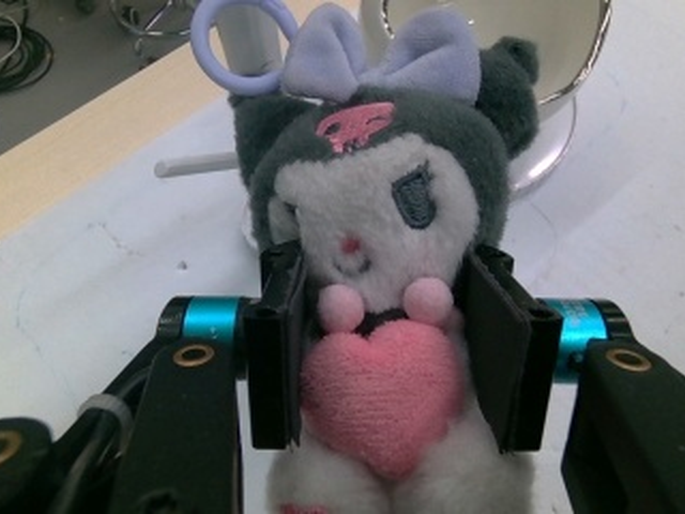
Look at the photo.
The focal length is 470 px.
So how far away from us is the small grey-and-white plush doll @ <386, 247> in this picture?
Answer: Roughly 9.1 cm.
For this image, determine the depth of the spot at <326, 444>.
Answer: The camera is 8.3 cm from the spot at <326, 444>.
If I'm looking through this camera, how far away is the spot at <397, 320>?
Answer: Somewhere near 9.3 cm.
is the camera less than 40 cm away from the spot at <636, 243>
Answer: Yes
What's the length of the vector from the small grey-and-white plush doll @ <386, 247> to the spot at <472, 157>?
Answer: Around 2.4 cm.
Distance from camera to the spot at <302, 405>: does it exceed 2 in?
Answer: Yes
